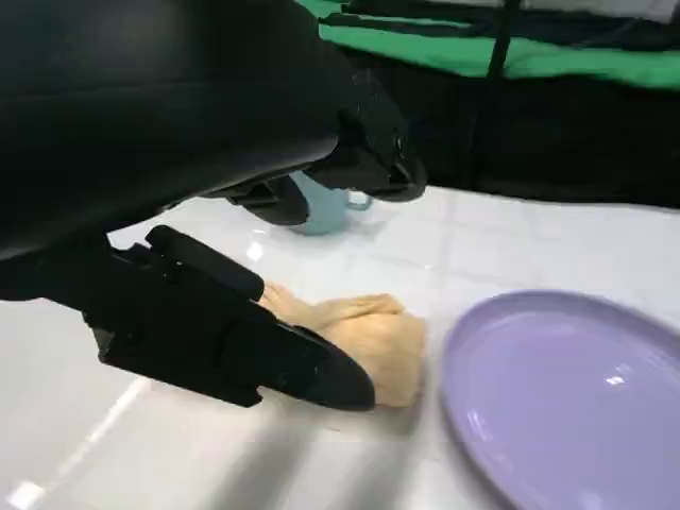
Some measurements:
The spot at pixel [656, 270] vs the spot at pixel [451, 434]: how much deeper into the scene is the first in mm?
Answer: 150 millimetres
If I'm looking through this camera, how far away is the spot at pixel [7, 355] in mm?
Answer: 301 millimetres
What is the depth value of the spot at pixel [440, 155] in mm?
Answer: 776 millimetres
